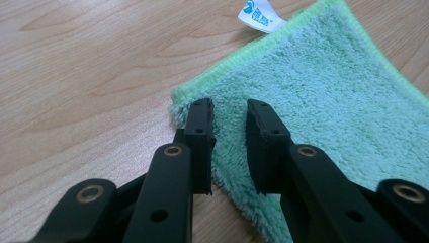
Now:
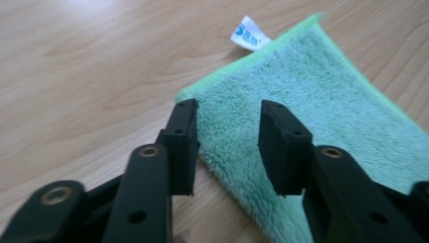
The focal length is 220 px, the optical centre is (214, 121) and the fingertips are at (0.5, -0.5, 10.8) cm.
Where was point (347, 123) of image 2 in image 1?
[373, 120]
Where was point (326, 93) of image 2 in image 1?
[348, 85]
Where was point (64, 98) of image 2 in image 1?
[42, 82]
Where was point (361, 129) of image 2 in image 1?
[390, 127]
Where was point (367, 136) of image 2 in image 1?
[397, 135]
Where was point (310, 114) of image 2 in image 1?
[330, 110]
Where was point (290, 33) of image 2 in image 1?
[310, 12]
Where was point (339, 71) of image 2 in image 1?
[364, 58]
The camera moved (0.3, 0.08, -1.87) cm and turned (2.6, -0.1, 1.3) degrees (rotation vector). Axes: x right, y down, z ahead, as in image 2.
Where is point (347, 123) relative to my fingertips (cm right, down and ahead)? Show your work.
Same point in image 1: (373, 120)
Lens distortion: small
Corrected for the turn = (373, 120) rotated by (-2.6, 0.1, -1.3) degrees = (374, 126)
Shift in x = 374 − 347 = 27 px
Pixels from centre = 374 − 214 = 160 px
Depth = (focal length × move right − pixels from centre × move ahead) ÷ shift = (220 × 0.3 − 160 × (-1.87)) ÷ 27 = (66 − (-299.2)) ÷ 27 = 365.2 ÷ 27 = 13.5 cm
Right of the camera = (x − centre x) × depth ÷ focal length = (347 − 214) × 13.5 ÷ 220 = 8.2 cm
Down from the camera = (y − centre y) × depth ÷ focal length = (123 − 121) × 13.5 ÷ 220 = 0.1 cm
From the fingertips = (right, down, depth) − fingertips = (8.2, 0.1, 13.5) − (0.5, -0.5, 10.8) = (7.7, 0.6, 2.7) cm
Between the fingers? no
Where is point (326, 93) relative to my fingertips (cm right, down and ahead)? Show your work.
Same point in image 1: (348, 85)
Lens distortion: small
Corrected for the turn = (348, 85) rotated by (-2.6, 0.1, -1.3) degrees = (347, 92)
Shift in x = 347 − 326 = 21 px
Pixels from centre = 347 − 214 = 133 px
Depth = (focal length × move right − pixels from centre × move ahead) ÷ shift = (220 × 0.3 − 133 × (-1.87)) ÷ 21 = (66 − (-248.71)) ÷ 21 = 314.71 ÷ 21 = 15.0 cm
Right of the camera = (x − centre x) × depth ÷ focal length = (326 − 214) × 15.0 ÷ 220 = 7.6 cm
Down from the camera = (y − centre y) × depth ÷ focal length = (93 − 121) × 15.0 ÷ 220 = -1.9 cm
From the fingertips = (right, down, depth) − fingertips = (7.6, -1.9, 15.0) − (0.5, -0.5, 10.8) = (7.1, -1.4, 4.2) cm
Between the fingers? no
